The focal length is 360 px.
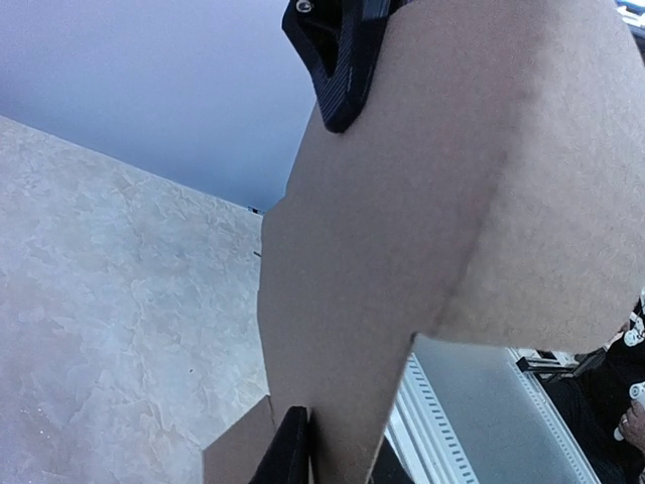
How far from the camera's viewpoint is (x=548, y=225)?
0.168 ft

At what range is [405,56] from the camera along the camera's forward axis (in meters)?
0.072

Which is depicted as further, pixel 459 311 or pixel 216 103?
pixel 216 103

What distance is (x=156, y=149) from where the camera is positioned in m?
0.542

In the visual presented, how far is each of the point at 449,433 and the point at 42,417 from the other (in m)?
0.442

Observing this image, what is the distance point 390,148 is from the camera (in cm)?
7.4

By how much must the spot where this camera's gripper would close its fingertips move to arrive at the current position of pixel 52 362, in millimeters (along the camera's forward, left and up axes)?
(110, 206, -40)

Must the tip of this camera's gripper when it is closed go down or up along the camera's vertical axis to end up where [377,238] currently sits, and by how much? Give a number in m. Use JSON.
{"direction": "up", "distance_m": 0.052}

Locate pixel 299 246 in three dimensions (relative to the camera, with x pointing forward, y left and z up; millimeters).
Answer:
(121, 8, -1)

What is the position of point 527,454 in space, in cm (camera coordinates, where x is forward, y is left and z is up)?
(44.3, -33.3, -34.5)

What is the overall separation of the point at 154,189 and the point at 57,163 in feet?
0.485

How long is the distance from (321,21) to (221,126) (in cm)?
48.7

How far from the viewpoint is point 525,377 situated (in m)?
0.682

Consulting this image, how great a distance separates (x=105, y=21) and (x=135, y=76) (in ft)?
0.348

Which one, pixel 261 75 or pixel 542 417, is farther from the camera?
pixel 542 417

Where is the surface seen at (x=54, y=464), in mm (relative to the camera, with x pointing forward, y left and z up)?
(151, 173, -142)

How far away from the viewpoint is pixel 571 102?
0.149 ft

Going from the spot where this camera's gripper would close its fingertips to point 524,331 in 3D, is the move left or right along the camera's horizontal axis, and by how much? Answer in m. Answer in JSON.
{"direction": "right", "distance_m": 0.035}

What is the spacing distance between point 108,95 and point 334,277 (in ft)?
1.849

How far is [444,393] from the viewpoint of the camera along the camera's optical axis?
466 millimetres

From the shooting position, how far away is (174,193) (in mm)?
490

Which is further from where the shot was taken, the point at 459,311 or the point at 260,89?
the point at 260,89

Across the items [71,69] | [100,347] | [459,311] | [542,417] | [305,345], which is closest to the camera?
[459,311]

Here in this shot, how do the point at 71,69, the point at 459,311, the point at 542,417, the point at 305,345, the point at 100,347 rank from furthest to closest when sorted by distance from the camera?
1. the point at 542,417
2. the point at 71,69
3. the point at 100,347
4. the point at 305,345
5. the point at 459,311

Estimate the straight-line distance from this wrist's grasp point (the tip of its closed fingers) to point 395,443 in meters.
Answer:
0.310

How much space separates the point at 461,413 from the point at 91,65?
0.767 meters

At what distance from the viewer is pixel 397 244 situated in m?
0.066
